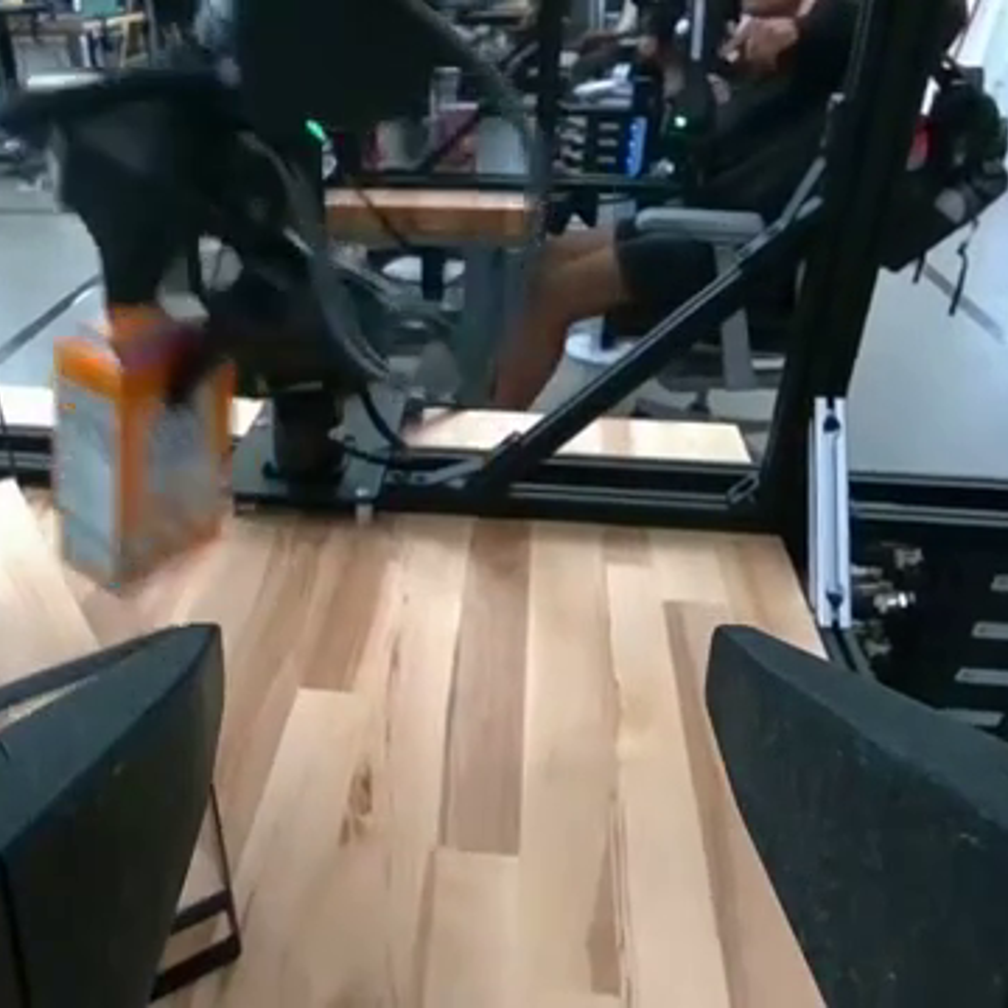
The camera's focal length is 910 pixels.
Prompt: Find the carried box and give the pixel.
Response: [144, 446]

